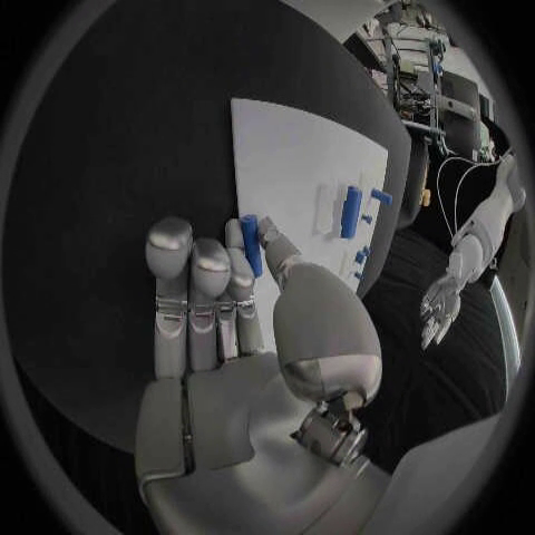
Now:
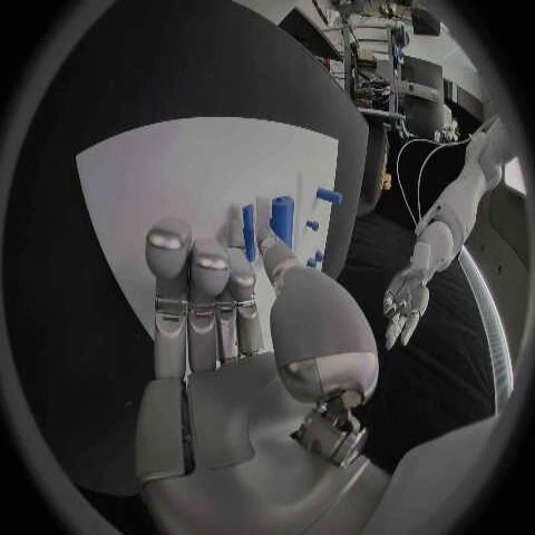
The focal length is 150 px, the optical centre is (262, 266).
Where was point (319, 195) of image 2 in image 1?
[373, 194]
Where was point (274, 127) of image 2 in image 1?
[349, 131]
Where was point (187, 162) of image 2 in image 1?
[300, 140]
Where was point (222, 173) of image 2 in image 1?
[318, 156]
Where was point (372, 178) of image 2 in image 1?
[413, 192]
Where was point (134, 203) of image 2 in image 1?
[264, 155]
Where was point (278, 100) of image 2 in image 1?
[351, 111]
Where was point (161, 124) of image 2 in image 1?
[287, 107]
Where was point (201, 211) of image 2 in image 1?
[303, 179]
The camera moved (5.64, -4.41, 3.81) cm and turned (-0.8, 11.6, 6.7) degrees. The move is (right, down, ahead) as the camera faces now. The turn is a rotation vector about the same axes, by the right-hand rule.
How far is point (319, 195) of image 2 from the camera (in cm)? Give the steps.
Same point in image 1: (373, 194)
Lens distortion: too large to triangulate
Depth by eye ≈ 23.4 cm
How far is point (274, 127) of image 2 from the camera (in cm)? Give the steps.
Same point in image 1: (349, 131)
Lens distortion: too large to triangulate
Depth by eye ≈ 13.7 cm
